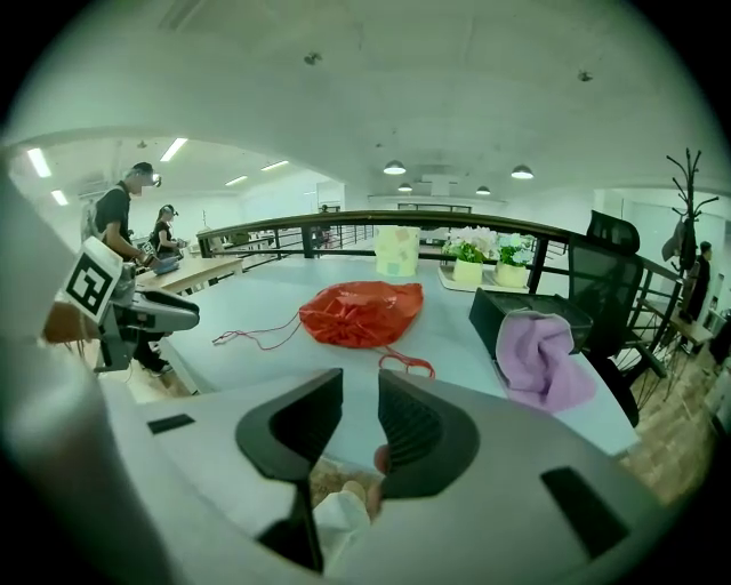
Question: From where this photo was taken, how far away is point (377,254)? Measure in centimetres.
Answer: 68.2 centimetres.

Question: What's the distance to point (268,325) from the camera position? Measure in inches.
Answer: 13.9 inches.

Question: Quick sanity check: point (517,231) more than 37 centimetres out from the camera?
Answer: Yes.

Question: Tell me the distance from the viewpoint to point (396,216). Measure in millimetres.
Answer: 839 millimetres.

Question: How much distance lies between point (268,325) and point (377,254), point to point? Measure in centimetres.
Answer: 47.6 centimetres.

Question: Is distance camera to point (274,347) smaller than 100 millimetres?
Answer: No.

